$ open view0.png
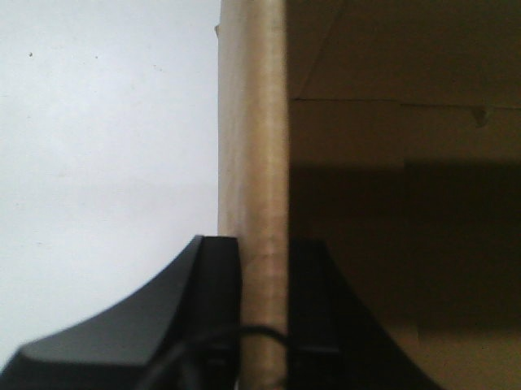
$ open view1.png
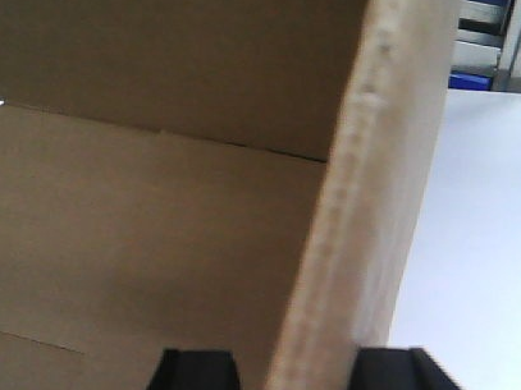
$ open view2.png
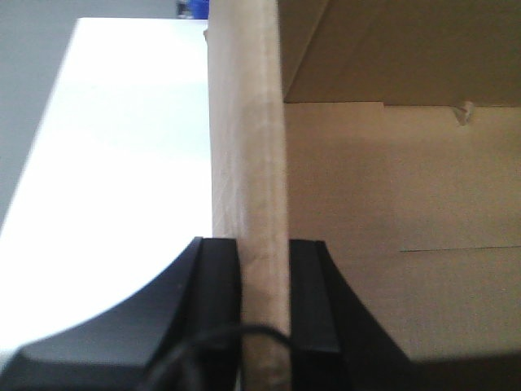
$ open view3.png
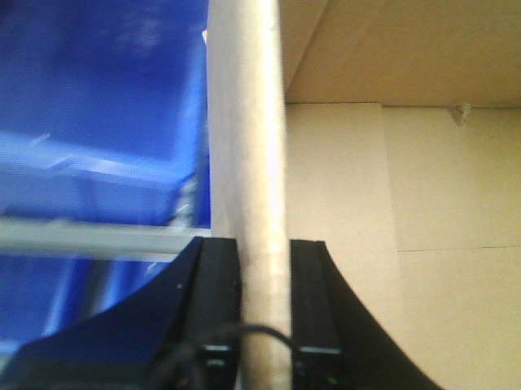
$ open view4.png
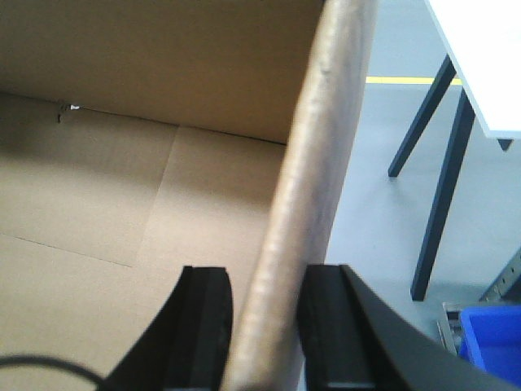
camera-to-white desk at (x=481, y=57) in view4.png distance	831 millimetres
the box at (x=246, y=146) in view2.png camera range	91 millimetres
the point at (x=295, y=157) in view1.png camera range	350 millimetres
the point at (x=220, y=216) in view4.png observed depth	331 millimetres
